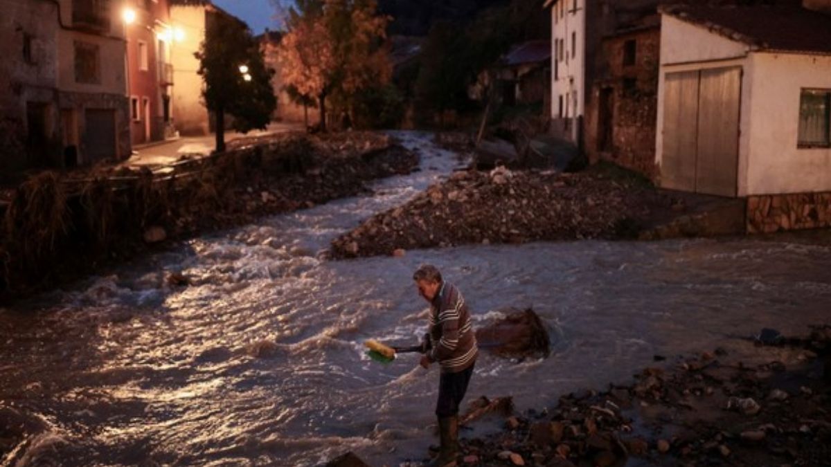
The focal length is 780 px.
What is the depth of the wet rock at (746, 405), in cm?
743.4
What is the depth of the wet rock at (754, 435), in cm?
658.6
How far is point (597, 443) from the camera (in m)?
6.617
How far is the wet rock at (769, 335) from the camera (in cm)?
989.1
